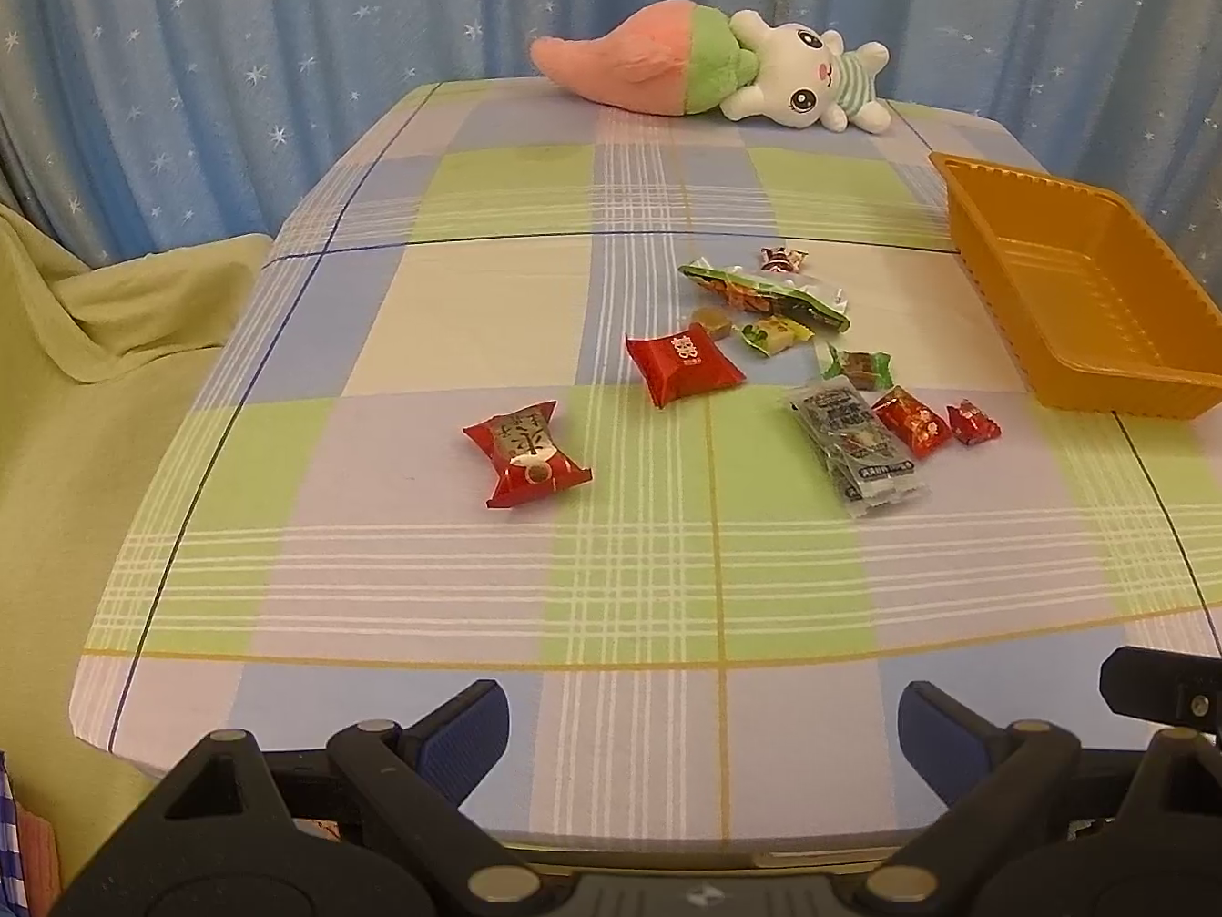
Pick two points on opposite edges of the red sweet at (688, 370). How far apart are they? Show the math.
Actual span ≈ 3.5 cm
Edges: (677, 333), (695, 393)
Span in the image = √((695 − 677)² + (393 − 333)²) = 63 px
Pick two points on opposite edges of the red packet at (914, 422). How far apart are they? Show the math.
Actual span ≈ 4.2 cm
Edges: (886, 393), (937, 446)
Span in the image = √((937 − 886)² + (446 − 393)²) = 74 px
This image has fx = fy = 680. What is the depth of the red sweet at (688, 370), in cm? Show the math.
Depth = focal length × actual span / span in the image = 680 × 3.5 / 63 = 37.8 cm
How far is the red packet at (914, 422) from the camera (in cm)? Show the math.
Depth = focal length × actual span / span in the image = 680 × 4.2 / 74 = 38.6 cm
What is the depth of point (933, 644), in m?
0.304
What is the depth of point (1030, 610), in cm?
31.8
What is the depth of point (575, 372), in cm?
39.2
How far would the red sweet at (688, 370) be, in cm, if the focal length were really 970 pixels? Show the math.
Depth = focal length × actual span / span in the image = 970 × 3.5 / 63 = 53.9 cm
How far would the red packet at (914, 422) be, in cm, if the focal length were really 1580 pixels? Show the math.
Depth = focal length × actual span / span in the image = 1580 × 4.2 / 74 = 89.7 cm
